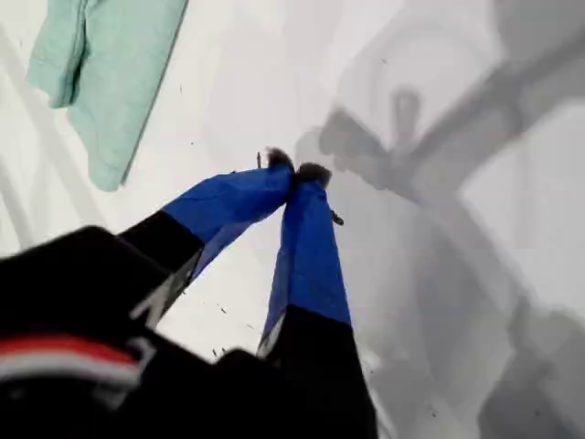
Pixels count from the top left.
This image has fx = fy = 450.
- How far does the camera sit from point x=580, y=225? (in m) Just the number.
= 0.124
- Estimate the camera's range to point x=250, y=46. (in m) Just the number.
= 0.196
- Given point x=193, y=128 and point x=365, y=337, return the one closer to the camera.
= point x=365, y=337
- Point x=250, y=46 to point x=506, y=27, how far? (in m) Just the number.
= 0.106
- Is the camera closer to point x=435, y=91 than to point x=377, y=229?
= Yes
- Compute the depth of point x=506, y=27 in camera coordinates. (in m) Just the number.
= 0.127
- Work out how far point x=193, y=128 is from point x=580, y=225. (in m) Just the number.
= 0.178
